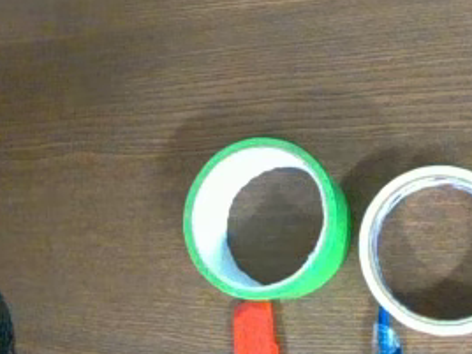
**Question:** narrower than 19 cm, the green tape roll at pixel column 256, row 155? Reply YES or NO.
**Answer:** YES.

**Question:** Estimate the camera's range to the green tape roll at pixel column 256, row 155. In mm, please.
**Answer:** 349

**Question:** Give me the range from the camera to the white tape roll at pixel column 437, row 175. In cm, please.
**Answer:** 32.9

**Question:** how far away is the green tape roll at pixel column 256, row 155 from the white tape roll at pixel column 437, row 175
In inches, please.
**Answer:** 4.2

